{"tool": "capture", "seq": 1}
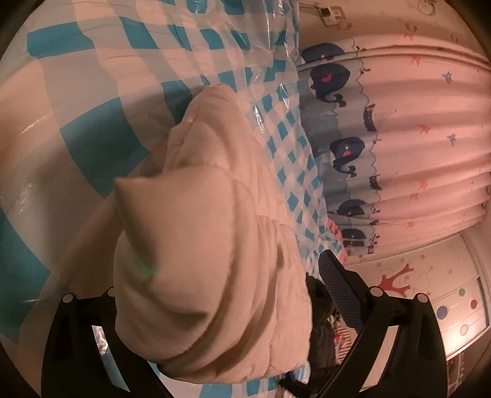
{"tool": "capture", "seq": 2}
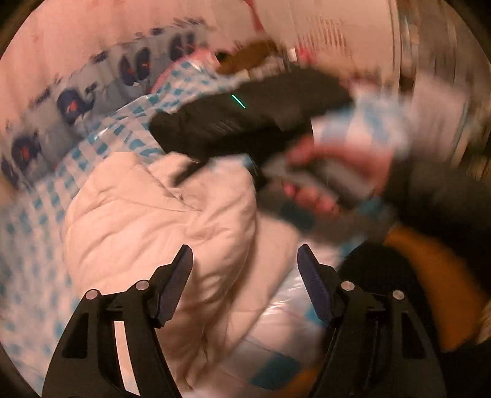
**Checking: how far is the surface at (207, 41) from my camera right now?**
Approximately 1016mm

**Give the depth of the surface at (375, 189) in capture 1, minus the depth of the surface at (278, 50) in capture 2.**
152mm

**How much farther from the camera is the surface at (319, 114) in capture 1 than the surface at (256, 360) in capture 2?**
708mm

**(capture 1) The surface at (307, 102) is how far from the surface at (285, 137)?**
Approximately 410mm

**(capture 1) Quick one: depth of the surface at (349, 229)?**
Approximately 1338mm

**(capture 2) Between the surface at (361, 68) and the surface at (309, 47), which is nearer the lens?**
The surface at (361, 68)

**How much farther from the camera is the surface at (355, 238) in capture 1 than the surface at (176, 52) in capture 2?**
397mm

